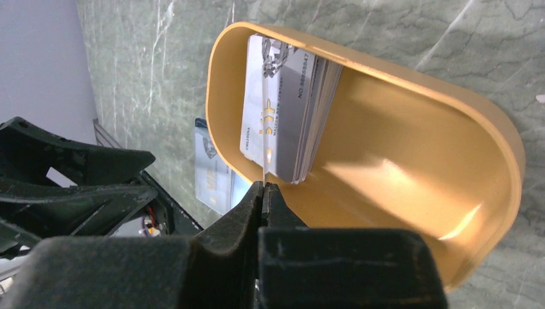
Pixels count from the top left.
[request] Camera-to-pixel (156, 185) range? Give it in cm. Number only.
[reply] 46.7
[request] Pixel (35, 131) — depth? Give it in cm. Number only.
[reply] 25.1
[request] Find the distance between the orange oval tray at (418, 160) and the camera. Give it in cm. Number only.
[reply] 15.5
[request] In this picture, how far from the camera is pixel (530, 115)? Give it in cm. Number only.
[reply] 11.8
